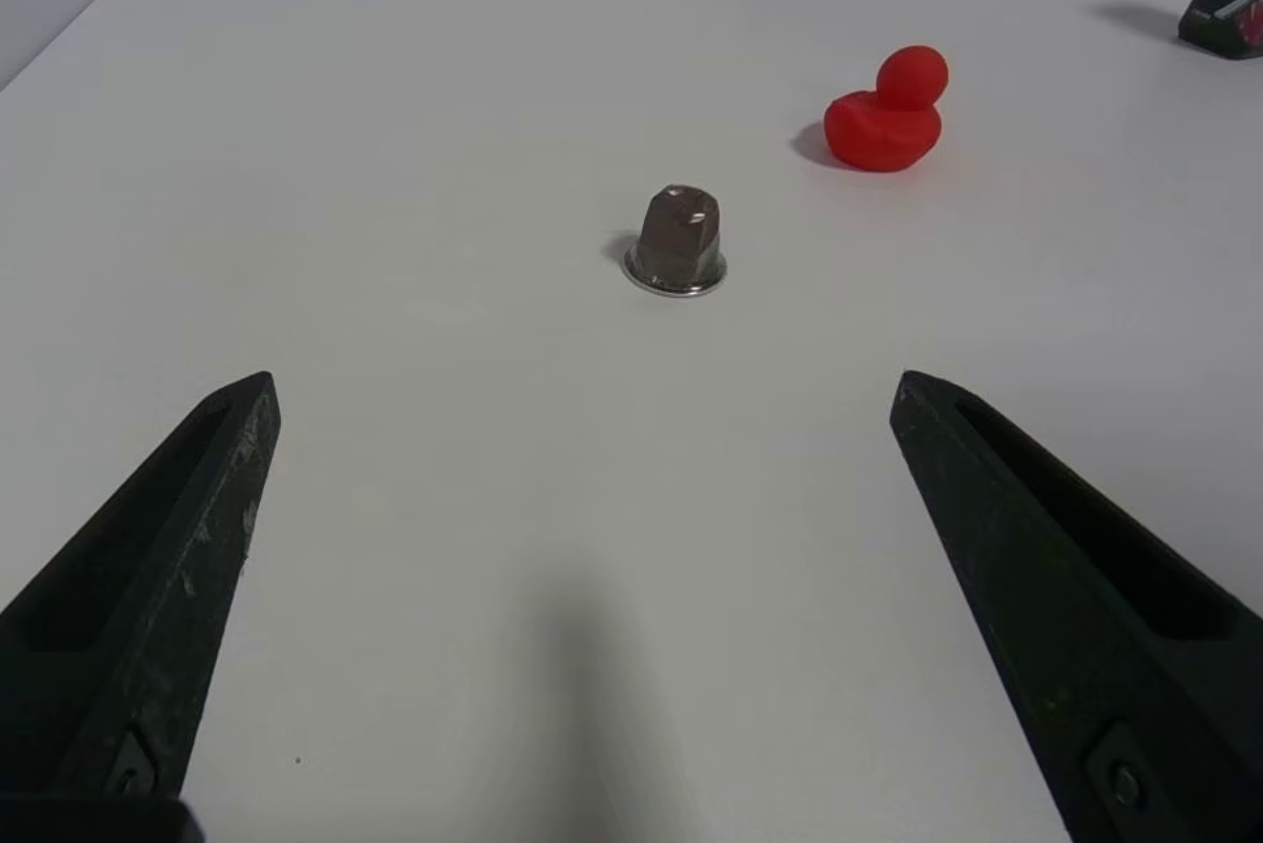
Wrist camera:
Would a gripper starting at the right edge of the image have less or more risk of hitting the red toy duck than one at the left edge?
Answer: more
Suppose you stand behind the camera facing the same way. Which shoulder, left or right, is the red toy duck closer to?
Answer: right
